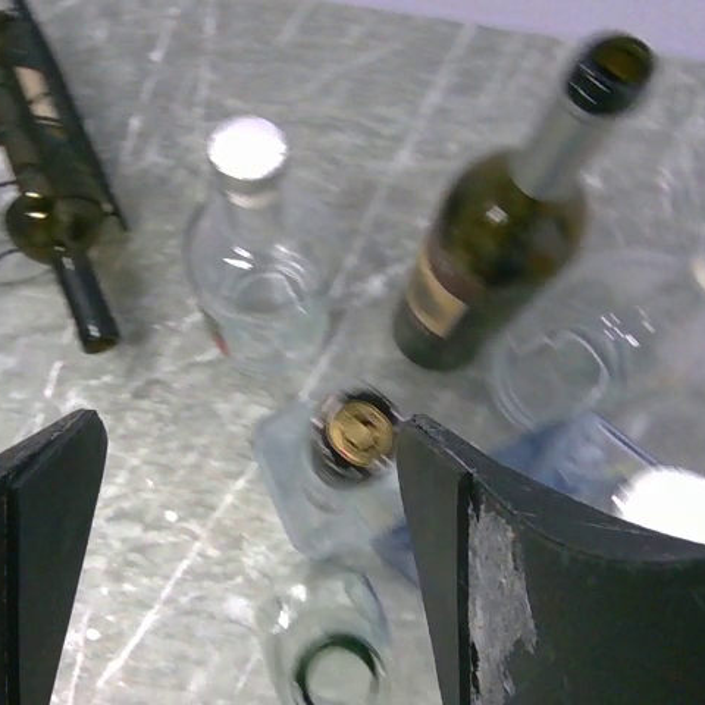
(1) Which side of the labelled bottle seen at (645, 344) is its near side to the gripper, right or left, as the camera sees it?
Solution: left
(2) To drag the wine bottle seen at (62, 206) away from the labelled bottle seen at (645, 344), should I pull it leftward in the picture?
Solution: yes
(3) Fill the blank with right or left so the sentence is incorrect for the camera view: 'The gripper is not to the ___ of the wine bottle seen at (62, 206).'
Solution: right
